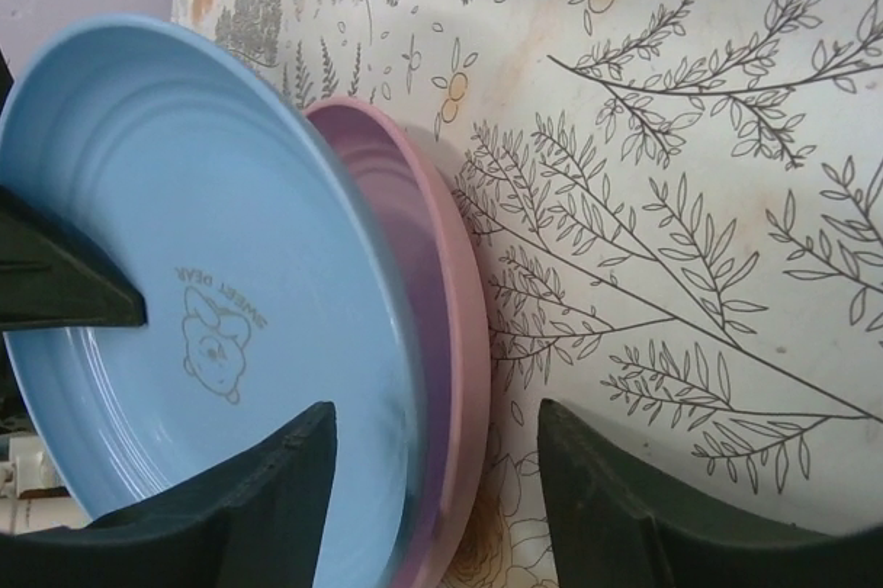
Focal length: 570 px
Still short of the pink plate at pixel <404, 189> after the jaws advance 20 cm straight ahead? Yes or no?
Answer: No
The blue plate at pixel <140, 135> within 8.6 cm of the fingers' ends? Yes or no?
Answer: No
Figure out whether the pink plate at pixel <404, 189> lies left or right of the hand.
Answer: Left
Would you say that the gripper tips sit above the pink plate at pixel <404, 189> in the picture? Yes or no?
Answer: No
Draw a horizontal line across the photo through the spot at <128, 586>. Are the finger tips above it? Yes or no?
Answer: Yes
